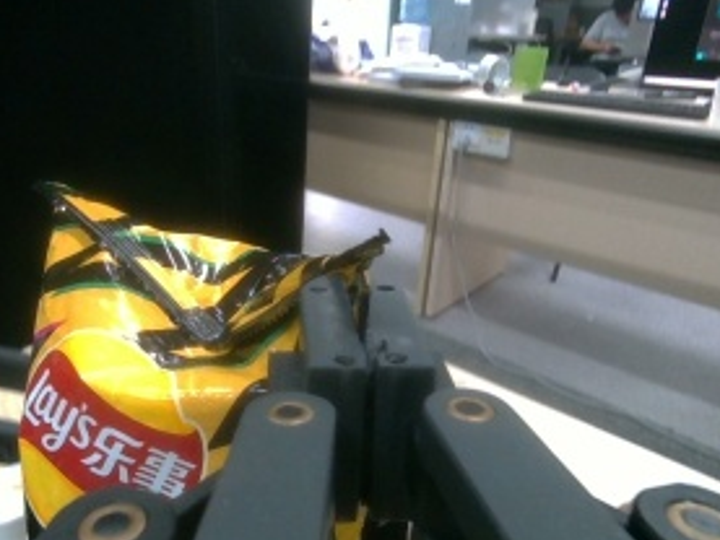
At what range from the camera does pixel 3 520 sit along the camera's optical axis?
0.176 m

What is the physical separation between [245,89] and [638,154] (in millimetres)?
982

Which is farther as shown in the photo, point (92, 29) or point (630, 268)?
point (630, 268)

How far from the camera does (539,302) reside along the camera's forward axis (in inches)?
82.62

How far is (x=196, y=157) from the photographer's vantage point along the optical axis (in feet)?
5.050

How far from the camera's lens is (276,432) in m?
0.066

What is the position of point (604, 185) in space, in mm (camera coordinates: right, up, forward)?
(605, 210, 1494)

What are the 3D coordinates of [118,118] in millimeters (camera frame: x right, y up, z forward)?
(-592, 373, 1335)

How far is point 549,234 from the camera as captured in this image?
1.612m

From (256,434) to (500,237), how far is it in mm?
1689

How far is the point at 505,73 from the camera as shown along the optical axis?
68.90 inches

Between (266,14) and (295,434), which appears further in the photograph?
(266,14)

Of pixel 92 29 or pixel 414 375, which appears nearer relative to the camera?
pixel 414 375

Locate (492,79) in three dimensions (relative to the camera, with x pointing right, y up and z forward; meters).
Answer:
(0.381, 0.558, 1.719)

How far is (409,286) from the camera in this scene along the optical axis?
2049mm

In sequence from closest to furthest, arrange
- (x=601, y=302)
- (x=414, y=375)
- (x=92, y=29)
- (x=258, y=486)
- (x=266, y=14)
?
(x=258, y=486) < (x=414, y=375) < (x=92, y=29) < (x=266, y=14) < (x=601, y=302)

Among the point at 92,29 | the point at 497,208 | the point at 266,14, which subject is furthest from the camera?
the point at 497,208

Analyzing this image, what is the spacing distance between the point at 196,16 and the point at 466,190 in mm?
885

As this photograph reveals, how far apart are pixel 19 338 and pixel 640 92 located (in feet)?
5.918

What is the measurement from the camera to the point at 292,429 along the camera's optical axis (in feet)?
0.217

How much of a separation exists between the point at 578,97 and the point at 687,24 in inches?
16.18

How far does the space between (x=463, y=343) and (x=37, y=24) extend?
1.423 m

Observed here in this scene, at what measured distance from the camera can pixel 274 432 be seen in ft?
0.215
